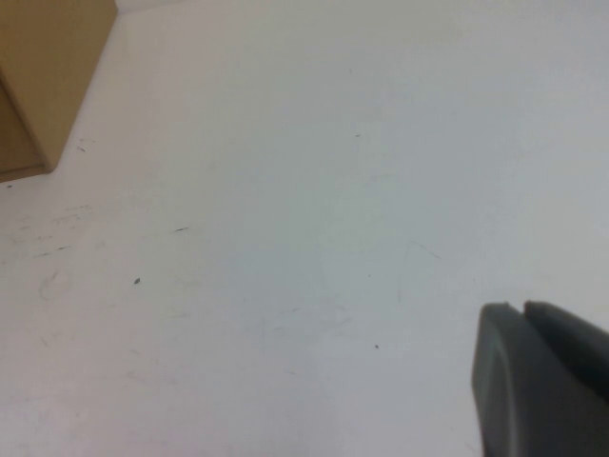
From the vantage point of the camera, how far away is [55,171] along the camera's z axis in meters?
0.461

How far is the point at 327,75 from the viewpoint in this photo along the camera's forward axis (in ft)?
1.657

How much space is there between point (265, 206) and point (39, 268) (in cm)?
15.0

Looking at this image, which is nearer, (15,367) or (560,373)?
(560,373)

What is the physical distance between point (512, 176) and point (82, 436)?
28.0 centimetres

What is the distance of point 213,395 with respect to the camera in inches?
10.80

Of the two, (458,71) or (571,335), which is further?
(458,71)

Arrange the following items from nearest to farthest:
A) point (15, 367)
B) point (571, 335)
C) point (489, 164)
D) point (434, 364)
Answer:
point (571, 335) → point (434, 364) → point (15, 367) → point (489, 164)

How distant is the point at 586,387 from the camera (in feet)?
0.158

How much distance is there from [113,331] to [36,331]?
0.048 meters

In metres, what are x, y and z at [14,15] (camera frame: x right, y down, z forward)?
(-0.213, -0.166, 0.438)

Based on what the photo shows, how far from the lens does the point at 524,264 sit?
11.87 inches

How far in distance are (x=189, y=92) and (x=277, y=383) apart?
1.101 feet

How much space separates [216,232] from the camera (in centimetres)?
36.7

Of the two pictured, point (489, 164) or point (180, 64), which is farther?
point (180, 64)

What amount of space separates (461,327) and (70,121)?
0.394 meters

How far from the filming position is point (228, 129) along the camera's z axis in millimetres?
466

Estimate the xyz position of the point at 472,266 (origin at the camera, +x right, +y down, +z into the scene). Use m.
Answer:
(0.093, 0.017, 0.307)

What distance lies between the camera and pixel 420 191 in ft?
1.187

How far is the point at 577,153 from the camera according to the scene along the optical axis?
36.2 centimetres

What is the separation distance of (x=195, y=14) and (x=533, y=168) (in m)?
0.471

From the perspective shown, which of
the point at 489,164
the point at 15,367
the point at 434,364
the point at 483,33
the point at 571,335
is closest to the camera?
the point at 571,335

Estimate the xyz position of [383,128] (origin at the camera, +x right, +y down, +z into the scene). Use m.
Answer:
(0.064, -0.079, 0.424)
